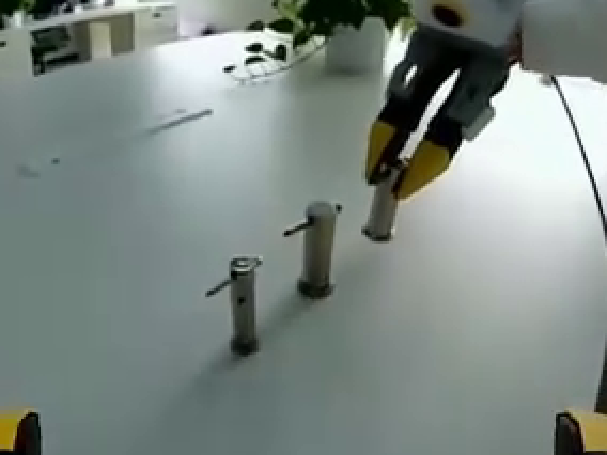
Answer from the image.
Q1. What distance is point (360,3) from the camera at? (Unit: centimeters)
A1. 81.3

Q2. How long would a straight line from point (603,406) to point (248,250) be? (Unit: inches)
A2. 11.7

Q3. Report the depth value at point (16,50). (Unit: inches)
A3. 89.4

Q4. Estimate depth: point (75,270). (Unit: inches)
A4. 12.7

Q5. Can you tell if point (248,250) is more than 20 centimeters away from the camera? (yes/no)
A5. yes

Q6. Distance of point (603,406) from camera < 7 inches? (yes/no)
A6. no

